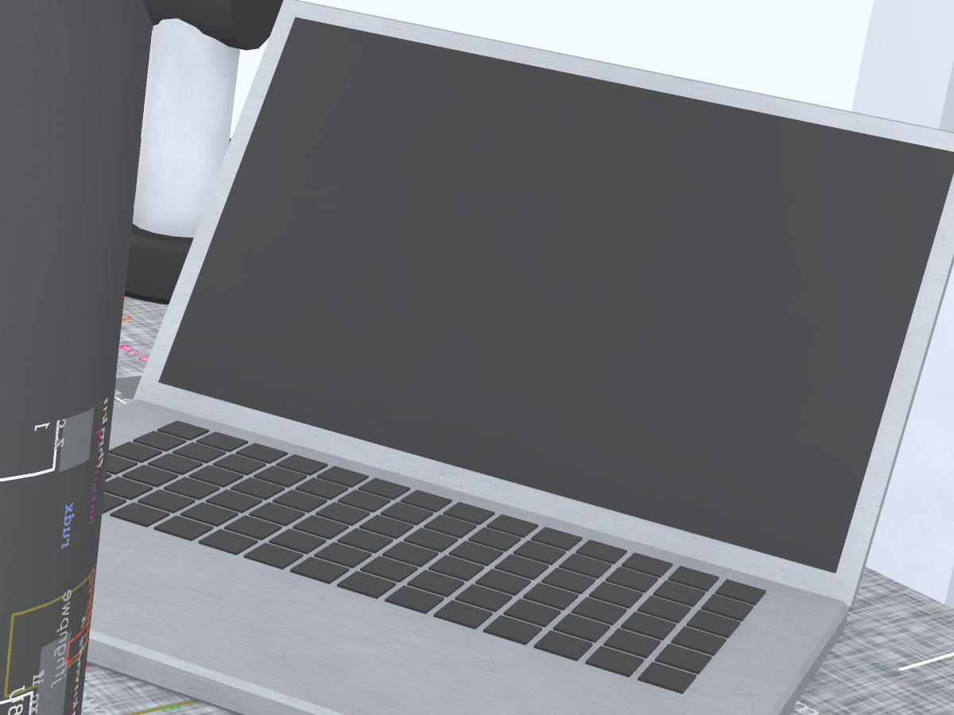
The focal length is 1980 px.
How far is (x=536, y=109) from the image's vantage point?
2.826ft

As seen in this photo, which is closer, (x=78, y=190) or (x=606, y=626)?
(x=78, y=190)

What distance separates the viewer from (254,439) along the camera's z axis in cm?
84.4

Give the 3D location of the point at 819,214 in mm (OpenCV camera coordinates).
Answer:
(141, -59, 813)

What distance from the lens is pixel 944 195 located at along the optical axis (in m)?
0.802

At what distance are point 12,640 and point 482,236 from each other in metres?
0.467

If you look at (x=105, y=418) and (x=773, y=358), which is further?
(x=773, y=358)

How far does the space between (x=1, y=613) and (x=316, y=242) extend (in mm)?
479

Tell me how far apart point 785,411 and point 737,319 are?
0.044 m

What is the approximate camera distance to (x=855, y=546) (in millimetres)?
770

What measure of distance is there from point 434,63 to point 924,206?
0.226 metres

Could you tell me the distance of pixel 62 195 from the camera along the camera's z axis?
38.4 cm

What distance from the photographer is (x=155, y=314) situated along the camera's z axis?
41.25 inches

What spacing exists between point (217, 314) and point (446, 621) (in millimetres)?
238

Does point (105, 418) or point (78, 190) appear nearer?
point (78, 190)

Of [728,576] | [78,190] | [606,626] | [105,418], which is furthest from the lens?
[728,576]

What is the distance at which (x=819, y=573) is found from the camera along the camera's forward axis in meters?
0.771

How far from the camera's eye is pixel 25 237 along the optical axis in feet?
1.248

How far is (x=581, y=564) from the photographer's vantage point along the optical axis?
75.9 centimetres

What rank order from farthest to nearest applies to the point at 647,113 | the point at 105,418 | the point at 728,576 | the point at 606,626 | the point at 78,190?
the point at 647,113 > the point at 728,576 > the point at 606,626 > the point at 105,418 > the point at 78,190

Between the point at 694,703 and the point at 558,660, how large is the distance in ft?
0.160

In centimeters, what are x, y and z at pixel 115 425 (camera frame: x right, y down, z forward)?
(-15.2, 2.9, 83.4)

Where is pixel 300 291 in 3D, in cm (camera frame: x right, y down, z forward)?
(-7.7, -2.9, 86.6)
